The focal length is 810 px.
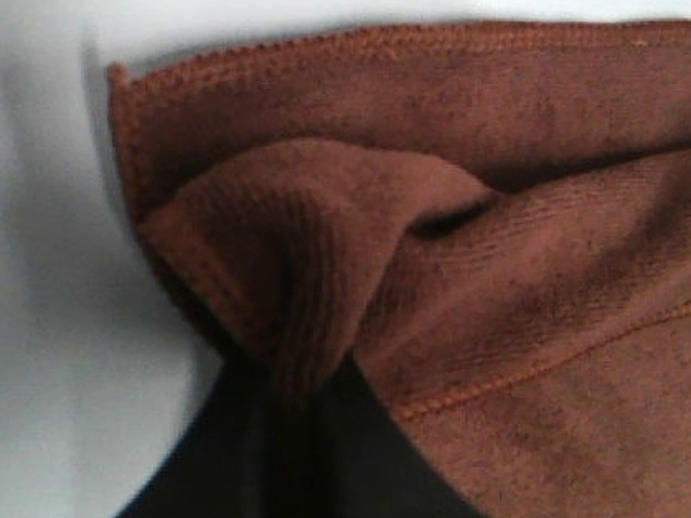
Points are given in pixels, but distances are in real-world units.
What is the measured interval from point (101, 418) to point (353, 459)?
0.217 feet

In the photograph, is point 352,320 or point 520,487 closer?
point 352,320

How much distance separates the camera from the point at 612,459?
0.681 feet

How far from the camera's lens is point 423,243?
152mm

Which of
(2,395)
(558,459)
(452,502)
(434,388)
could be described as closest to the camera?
(452,502)

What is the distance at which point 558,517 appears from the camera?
199 millimetres

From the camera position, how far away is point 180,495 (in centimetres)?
8.0

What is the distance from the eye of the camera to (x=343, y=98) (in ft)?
0.476

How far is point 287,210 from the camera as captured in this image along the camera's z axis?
11.6 cm

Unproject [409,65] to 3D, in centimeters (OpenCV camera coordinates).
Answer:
(1.2, -3.7, 15.3)

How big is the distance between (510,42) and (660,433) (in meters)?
0.112

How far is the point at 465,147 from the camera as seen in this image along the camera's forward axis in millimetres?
165

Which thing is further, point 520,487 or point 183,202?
point 520,487

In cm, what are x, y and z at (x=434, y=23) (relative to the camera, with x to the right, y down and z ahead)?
(1.7, -4.6, 15.8)

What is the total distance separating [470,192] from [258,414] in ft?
0.264

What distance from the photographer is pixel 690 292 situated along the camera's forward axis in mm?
215

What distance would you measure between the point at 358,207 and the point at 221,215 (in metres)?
0.023

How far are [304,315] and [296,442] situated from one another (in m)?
0.016

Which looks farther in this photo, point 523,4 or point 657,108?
point 657,108

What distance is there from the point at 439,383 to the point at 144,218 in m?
0.073

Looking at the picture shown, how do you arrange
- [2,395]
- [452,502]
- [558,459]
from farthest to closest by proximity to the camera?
1. [558,459]
2. [2,395]
3. [452,502]

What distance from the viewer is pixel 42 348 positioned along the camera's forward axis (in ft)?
0.426

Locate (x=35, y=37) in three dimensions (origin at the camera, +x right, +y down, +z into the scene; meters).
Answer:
(-0.047, -0.034, 0.119)
